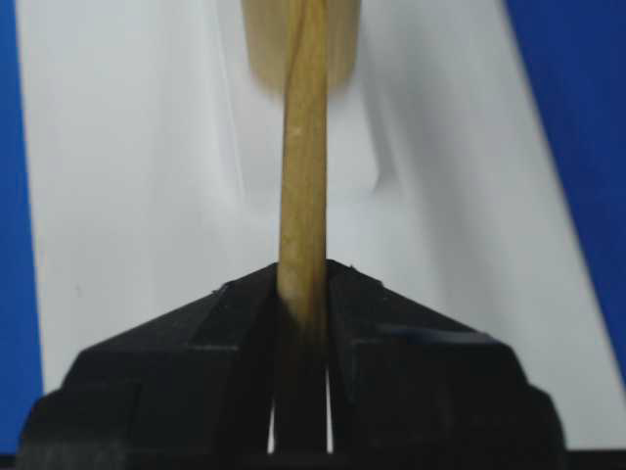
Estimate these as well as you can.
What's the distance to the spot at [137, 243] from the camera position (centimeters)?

Around 26.5 cm.

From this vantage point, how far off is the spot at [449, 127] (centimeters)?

Around 29.7 cm.

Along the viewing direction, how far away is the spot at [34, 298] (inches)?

Around 10.0 in.

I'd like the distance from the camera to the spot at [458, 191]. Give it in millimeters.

Around 286 mm.

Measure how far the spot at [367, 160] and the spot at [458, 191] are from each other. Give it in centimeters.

Around 4.3 cm.

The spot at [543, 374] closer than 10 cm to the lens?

No.

